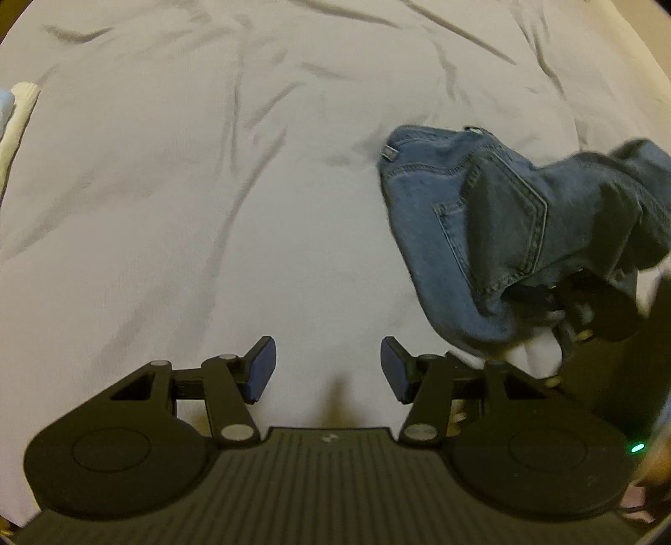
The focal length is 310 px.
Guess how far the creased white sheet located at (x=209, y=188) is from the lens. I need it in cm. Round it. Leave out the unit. 25
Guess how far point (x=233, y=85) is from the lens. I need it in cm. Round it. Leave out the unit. 28
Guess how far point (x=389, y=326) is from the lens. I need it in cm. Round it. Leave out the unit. 26
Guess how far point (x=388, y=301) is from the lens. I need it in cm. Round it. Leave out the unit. 27
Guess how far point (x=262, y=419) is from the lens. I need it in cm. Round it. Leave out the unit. 22
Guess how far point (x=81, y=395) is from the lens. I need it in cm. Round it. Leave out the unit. 19
